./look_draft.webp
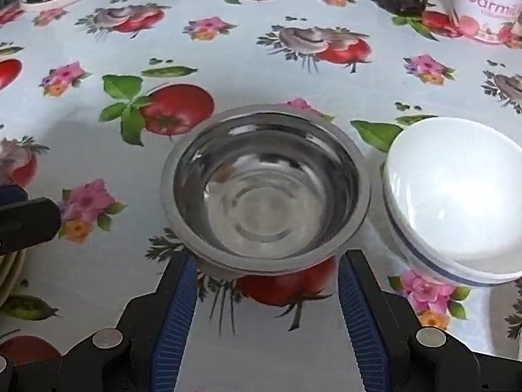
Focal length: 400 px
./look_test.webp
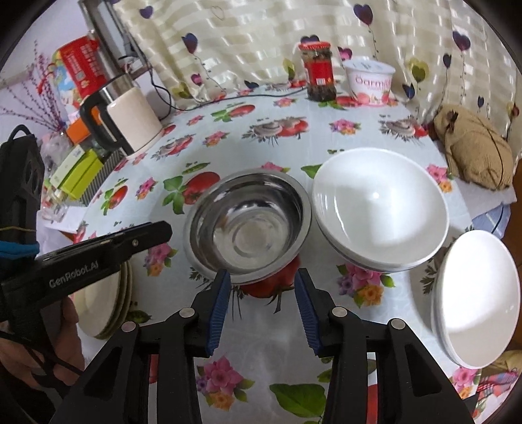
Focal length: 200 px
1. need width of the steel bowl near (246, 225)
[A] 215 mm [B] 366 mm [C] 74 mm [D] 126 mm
D
